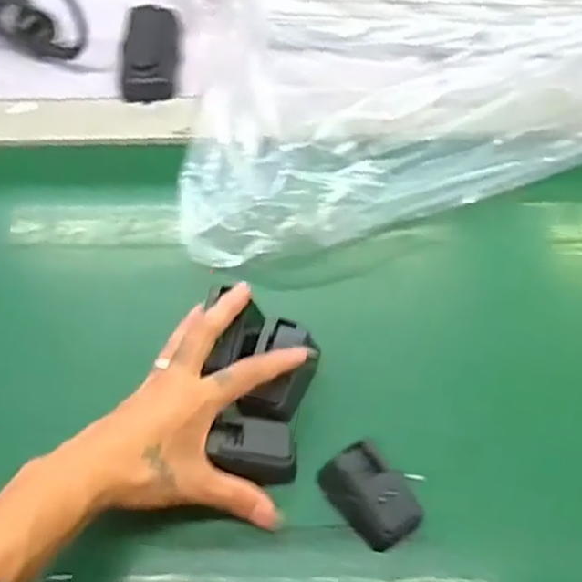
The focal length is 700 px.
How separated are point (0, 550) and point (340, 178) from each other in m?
0.367

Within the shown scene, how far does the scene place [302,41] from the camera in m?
0.678

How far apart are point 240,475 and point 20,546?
0.139 metres

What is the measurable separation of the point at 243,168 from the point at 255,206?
0.039m

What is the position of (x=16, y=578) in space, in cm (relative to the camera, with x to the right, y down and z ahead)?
(-14.4, 15.0, 34.0)

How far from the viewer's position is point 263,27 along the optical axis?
678mm

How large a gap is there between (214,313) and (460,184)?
0.233 meters

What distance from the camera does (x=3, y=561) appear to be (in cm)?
33.9

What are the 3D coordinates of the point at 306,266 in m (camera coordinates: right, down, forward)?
(0.012, -0.014, 0.589)

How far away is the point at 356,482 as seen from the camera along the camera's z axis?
0.417 meters

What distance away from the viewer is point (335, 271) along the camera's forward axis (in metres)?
0.593

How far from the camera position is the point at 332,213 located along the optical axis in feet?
1.865

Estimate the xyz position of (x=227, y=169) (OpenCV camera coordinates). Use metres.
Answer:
(-0.049, -0.086, 0.572)

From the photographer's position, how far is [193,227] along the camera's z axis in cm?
56.6

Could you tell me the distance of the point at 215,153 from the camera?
1.885ft

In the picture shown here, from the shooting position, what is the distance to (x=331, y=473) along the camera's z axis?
42.7cm

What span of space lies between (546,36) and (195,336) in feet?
1.294
